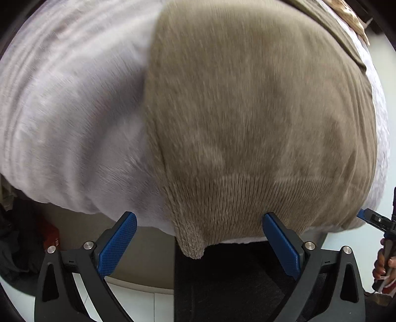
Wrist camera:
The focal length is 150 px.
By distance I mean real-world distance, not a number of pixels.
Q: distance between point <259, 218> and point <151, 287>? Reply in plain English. It's about 0.939 m.
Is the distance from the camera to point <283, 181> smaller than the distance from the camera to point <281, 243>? No.
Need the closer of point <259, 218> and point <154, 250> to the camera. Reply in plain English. Point <259, 218> is nearer the lens.
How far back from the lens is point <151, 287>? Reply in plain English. Roughly 0.675 m.
